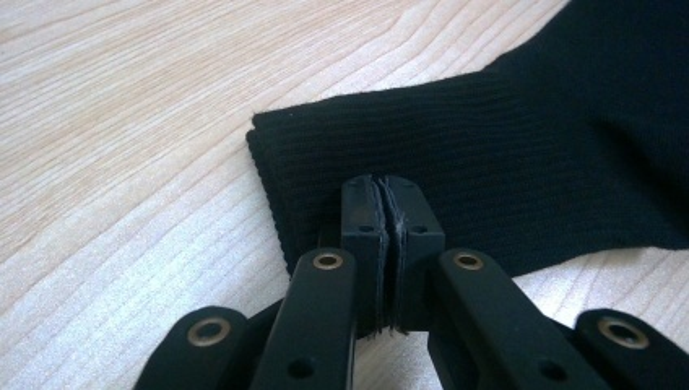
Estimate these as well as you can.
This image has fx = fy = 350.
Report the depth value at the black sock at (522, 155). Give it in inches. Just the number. 4.3
